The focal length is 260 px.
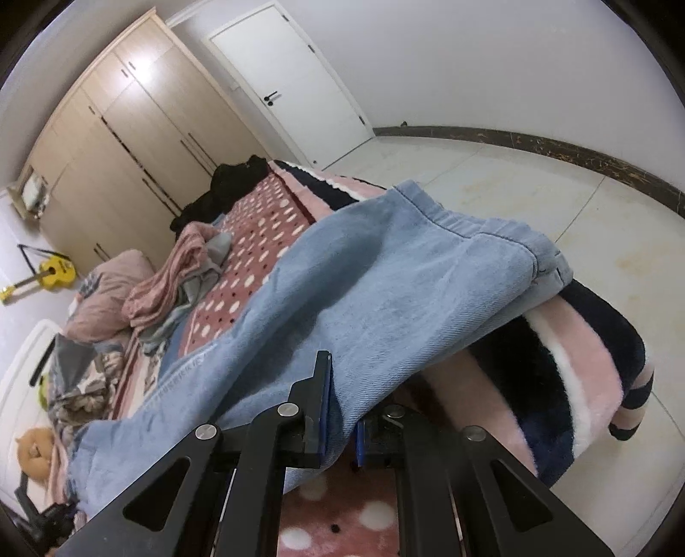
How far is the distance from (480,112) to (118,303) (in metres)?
2.070

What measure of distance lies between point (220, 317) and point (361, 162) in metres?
2.192

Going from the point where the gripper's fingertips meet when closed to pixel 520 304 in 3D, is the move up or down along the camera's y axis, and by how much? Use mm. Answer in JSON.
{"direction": "up", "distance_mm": 30}

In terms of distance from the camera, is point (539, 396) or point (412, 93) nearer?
point (539, 396)

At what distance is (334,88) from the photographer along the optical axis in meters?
2.141

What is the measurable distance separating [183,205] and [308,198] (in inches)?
75.08

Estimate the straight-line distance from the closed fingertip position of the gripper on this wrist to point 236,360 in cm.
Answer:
6.7

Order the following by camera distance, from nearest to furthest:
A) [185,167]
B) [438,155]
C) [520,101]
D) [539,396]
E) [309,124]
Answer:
[539,396], [520,101], [438,155], [185,167], [309,124]

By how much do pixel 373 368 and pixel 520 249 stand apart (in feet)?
0.264

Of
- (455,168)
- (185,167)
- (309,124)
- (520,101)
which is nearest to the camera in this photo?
(520,101)

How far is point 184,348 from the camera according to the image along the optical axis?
337 mm

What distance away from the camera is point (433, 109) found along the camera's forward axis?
58.24 inches

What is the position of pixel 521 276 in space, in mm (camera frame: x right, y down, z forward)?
(75, -6, 88)

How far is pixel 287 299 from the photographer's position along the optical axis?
152 mm

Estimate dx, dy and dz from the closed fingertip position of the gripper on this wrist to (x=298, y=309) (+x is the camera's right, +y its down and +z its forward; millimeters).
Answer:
(-24, -25, 26)

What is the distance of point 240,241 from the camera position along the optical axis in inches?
20.31

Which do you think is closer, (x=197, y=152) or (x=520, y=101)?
(x=520, y=101)

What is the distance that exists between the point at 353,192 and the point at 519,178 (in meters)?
1.045

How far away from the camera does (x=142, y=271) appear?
0.940 m

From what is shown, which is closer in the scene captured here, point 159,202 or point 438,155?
point 438,155

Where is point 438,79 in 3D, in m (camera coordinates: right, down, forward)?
(0.637, -1.326, 1.166)

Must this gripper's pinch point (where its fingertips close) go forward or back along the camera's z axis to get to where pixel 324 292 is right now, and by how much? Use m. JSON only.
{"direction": "forward", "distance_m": 0.027}

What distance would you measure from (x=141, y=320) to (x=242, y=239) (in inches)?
10.96

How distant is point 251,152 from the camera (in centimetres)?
179.9

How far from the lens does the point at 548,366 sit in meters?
0.093

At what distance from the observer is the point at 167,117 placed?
1391 millimetres

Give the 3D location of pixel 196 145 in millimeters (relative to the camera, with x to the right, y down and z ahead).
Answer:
(-1087, -1120, 1609)
